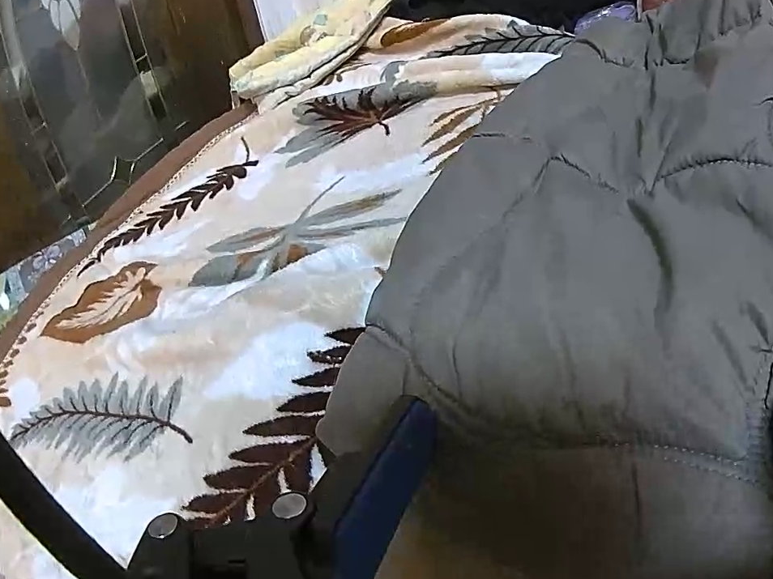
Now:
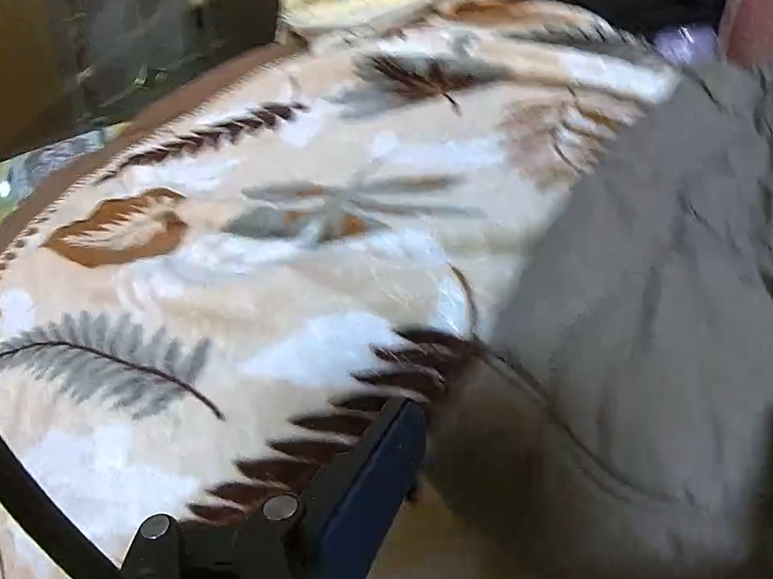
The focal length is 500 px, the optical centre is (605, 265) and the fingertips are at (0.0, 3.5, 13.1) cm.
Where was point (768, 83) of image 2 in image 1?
[655, 25]
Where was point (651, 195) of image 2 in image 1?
[520, 153]
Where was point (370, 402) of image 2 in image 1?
[308, 402]
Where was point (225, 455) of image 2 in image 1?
[197, 473]
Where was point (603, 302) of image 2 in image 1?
[454, 260]
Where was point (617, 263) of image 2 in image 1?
[478, 220]
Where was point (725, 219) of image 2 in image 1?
[595, 159]
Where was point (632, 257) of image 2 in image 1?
[493, 212]
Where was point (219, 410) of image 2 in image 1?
[190, 435]
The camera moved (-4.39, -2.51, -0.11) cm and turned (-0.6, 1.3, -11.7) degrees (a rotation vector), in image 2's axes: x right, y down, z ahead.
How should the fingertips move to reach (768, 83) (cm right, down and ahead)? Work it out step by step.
In image 1: (655, 25)
Lens distortion: too large to triangulate
Depth by eye ≈ 24.6 cm
Right of the camera ≈ 8.8 cm
Down from the camera ≈ -9.8 cm
Offset = (right, down, depth) − fingertips = (8.8, -9.8, 24.6) − (0.0, 3.5, 13.1) = (8.8, -13.3, 11.5) cm
Between the fingers? no
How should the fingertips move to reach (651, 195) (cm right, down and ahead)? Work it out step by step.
In image 1: (520, 153)
Lens distortion: small
With the camera's turn undone = (520, 153) rotated by (0.6, -1.3, 11.7) degrees = (533, 131)
Shift in x = 533 − 651 = -118 px
Pixels from centre = 533 − 605 = -72 px
Depth = (focal length × move right − pixels from centre × move ahead) / shift = (500 × (-4.39) − (-72) × (-0.11)) / (-118) = (-2195 − 7.92) / (-118) = -2202.92 / (-118) = 18.7 cm
Right of the camera = (x − centre x) × depth / focal length = (651 − 605) × 18.7 / 500 = 1.7 cm
Down from the camera = (y − centre y) × depth / focal length = (195 − 265) × 18.7 / 500 = -2.6 cm
Offset = (right, down, depth) − fingertips = (1.7, -2.6, 18.7) − (0.0, 3.5, 13.1) = (1.7, -6.1, 5.6) cm
Between the fingers? no
